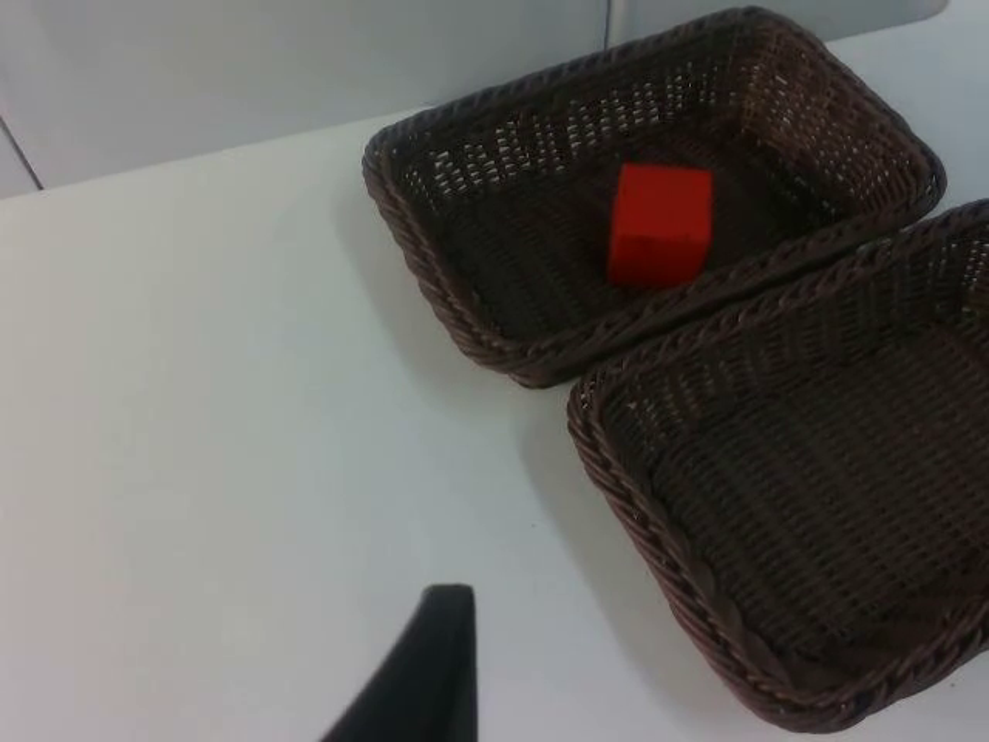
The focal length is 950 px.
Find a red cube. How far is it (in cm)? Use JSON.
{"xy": [660, 220], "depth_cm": 51.1}
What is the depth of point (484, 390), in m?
0.535
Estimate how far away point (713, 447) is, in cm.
49.3
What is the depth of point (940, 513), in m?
0.470
